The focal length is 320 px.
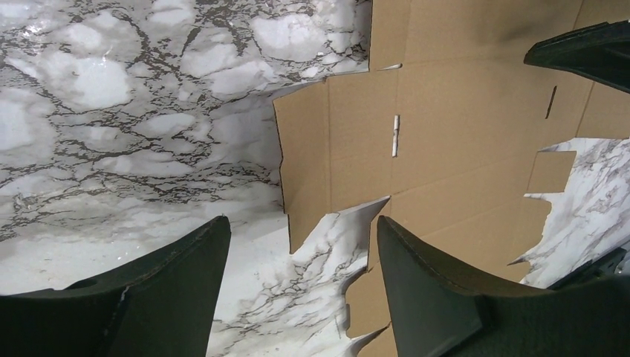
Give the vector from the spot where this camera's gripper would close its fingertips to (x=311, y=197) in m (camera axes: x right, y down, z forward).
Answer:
(0.003, -0.009, 0.055)

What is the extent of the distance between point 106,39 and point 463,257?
1.065 ft

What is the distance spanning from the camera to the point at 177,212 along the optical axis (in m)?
0.173

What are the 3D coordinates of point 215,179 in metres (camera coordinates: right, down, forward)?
(-0.056, -0.001, 0.176)

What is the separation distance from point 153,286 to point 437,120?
0.213 metres

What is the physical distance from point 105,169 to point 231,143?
0.197 feet

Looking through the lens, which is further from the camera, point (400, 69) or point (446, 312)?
point (400, 69)

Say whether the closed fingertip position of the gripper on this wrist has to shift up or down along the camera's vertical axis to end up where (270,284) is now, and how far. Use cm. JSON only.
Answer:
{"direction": "down", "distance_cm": 5.1}

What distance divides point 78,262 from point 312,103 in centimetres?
14.7

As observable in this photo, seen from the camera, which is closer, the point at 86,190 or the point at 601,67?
the point at 86,190

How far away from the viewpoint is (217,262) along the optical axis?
0.129m

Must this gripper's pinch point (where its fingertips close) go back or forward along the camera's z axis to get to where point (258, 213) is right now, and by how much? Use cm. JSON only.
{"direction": "forward", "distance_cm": 4.7}

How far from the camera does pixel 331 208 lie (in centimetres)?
21.8

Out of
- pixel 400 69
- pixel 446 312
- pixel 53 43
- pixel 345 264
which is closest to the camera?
pixel 446 312

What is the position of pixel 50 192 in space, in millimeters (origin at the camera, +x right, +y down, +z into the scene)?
(-120, 4, 143)

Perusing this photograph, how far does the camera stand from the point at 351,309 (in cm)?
26.2

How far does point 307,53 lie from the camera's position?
17.3cm

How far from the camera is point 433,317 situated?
79 millimetres

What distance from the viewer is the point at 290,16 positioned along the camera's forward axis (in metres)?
0.162

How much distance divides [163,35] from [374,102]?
122 mm

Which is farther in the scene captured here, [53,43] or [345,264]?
[345,264]

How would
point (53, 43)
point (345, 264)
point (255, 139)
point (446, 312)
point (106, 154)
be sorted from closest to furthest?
point (446, 312) < point (53, 43) < point (106, 154) < point (255, 139) < point (345, 264)

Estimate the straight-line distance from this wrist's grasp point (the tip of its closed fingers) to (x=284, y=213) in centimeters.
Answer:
5.6

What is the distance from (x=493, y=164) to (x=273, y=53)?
0.725 feet

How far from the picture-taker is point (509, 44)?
235mm

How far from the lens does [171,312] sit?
0.289 ft

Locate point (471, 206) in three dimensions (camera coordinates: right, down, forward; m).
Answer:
(0.139, 0.022, 0.292)
